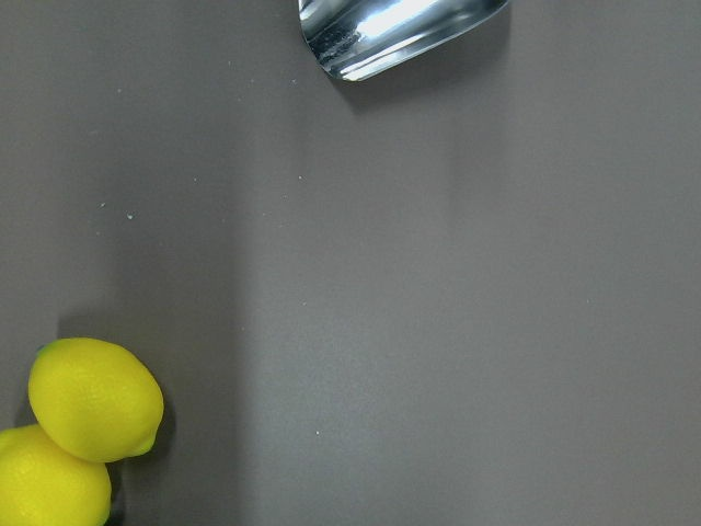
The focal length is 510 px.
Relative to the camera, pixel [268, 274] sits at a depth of 13.7 inches.
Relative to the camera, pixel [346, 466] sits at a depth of 14.3 inches.
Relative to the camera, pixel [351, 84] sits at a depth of 13.2 inches.
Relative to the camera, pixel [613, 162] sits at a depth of 13.5 inches.
